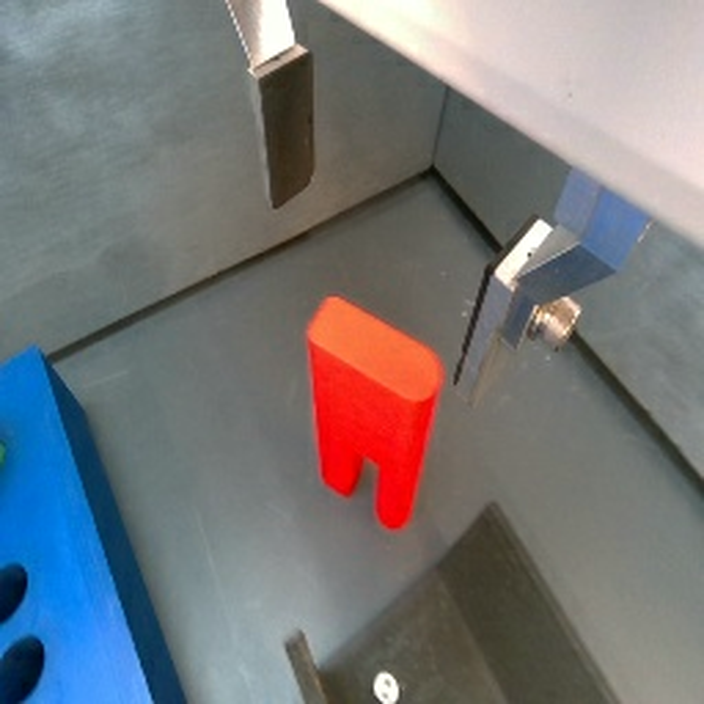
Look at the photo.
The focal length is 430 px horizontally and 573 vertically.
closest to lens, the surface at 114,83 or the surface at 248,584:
surface at 248,584
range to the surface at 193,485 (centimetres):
24.8
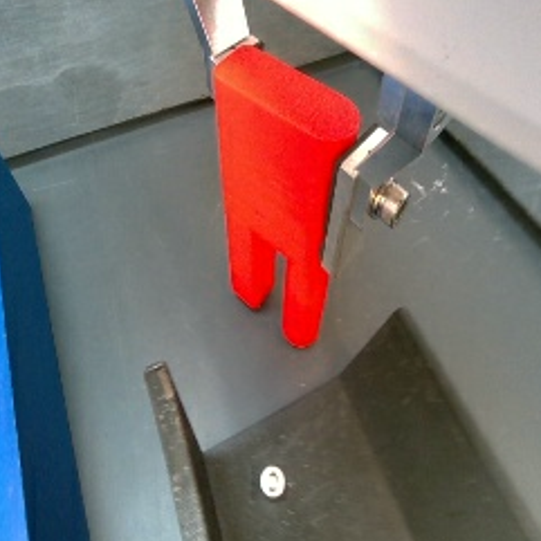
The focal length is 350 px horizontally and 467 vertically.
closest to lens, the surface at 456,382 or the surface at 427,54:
surface at 427,54
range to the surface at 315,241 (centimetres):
13.2
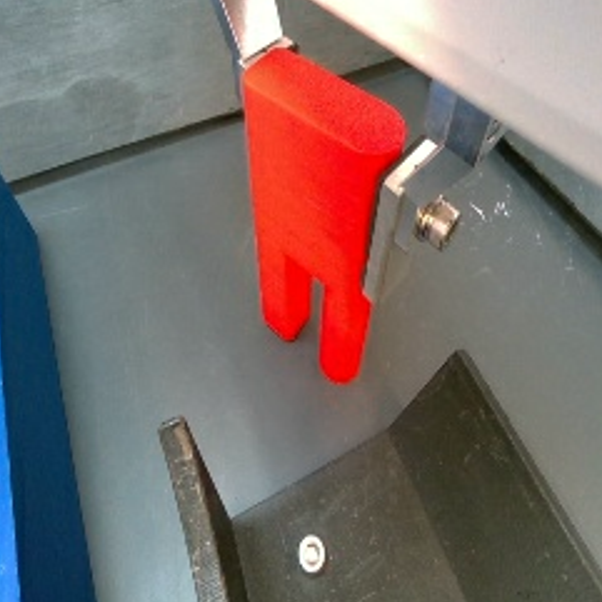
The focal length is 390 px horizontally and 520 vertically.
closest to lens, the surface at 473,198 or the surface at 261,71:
surface at 261,71
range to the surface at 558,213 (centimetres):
23.4
